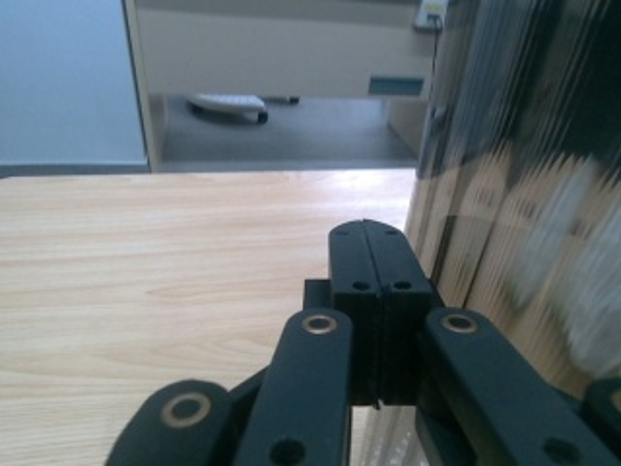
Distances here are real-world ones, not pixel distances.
point-to-point distance pixel (280, 57)–pixel (28, 305): 1.26 m.
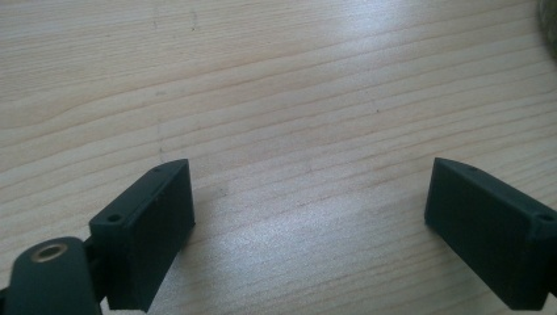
point-to-point distance pixel (158, 273)–pixel (58, 130): 0.09 m.
